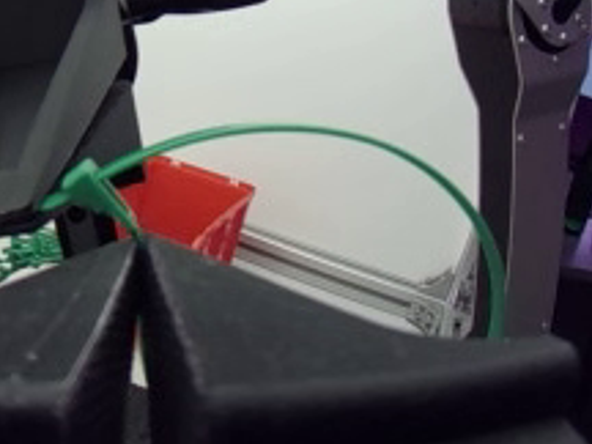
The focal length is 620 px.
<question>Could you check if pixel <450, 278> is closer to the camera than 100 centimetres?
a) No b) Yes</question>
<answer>b) Yes</answer>
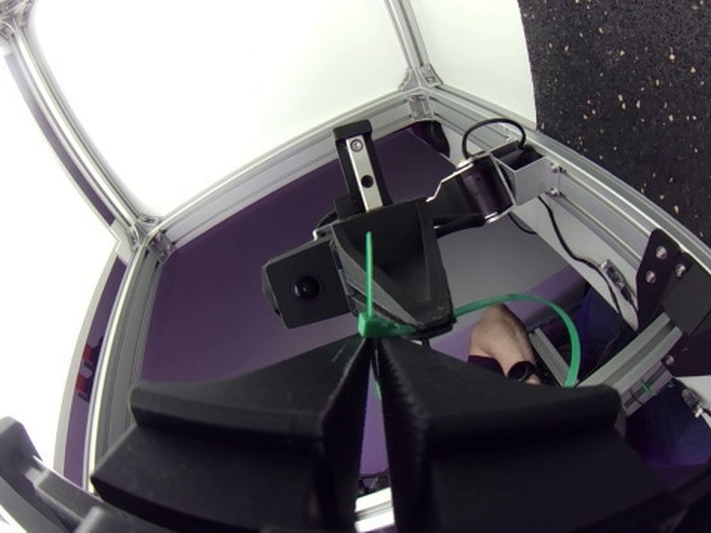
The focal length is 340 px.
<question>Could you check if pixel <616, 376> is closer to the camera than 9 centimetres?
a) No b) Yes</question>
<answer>a) No</answer>
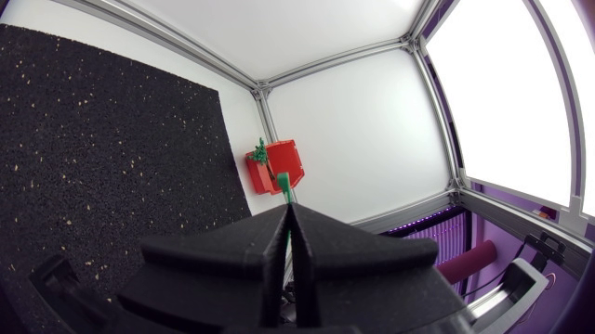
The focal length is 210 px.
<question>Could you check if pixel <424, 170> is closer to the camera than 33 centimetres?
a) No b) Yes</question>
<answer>a) No</answer>
